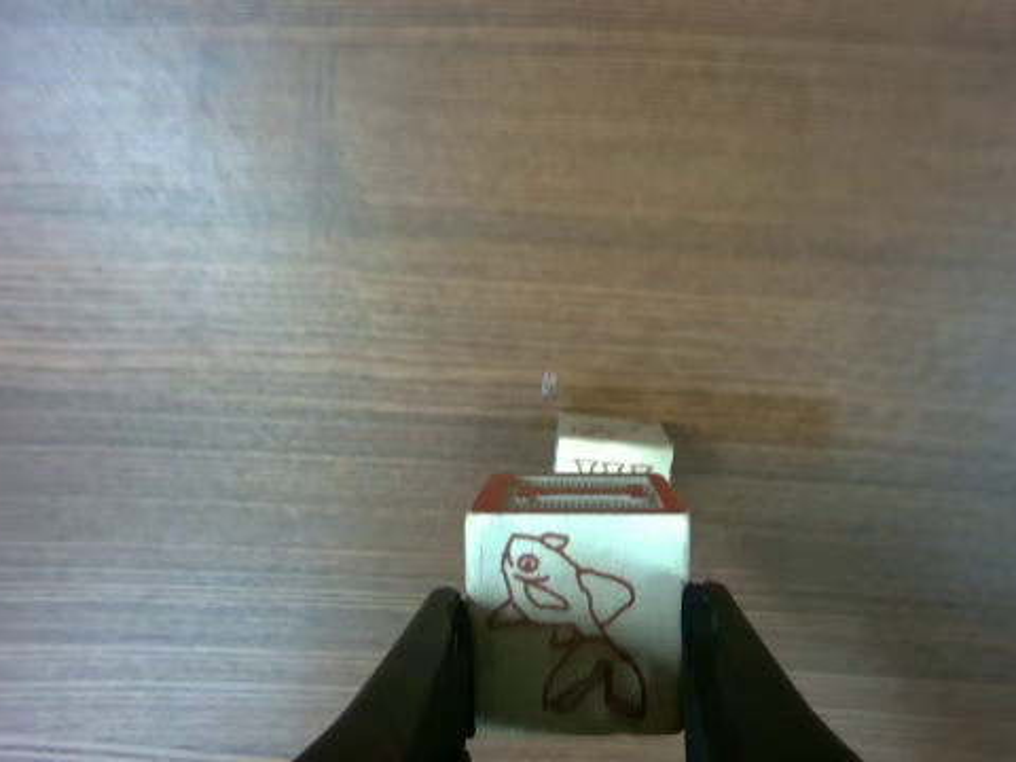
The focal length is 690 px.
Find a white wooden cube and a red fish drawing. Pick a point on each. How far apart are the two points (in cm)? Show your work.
White wooden cube: at (578, 538), depth ≈ 9.1 cm
Red fish drawing: at (568, 600), depth ≈ 9.1 cm
Gap across the image ≈ 0.8 cm
Depth gap = 9.1 - 9.1 = 0.0 cm
Straight-line distance = sqrt(gap across the image^2 + depth gap^2) = sqrt(0.8^2 + 0.0^2) = 0.8 cm
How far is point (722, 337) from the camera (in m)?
0.20
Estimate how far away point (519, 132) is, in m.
0.20
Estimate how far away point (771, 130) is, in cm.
19.6
